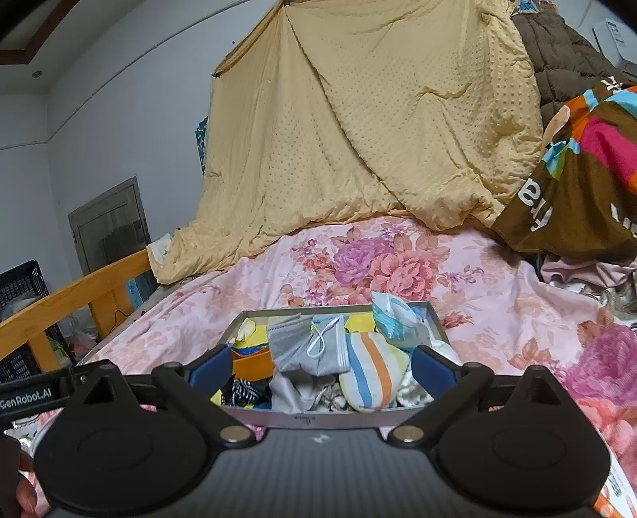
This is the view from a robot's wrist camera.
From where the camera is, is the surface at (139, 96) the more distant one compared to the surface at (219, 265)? yes
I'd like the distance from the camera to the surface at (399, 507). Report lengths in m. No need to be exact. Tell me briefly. Roughly 0.04 m.
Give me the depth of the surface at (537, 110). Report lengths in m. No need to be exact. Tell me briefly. 0.47 m.
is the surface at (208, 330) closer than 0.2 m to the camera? no
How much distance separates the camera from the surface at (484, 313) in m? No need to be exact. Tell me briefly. 0.45 m from the camera.
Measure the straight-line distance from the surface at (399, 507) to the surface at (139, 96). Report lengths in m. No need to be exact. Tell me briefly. 1.86 m
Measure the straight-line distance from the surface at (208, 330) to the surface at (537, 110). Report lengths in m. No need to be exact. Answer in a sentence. They're about 0.85 m apart.
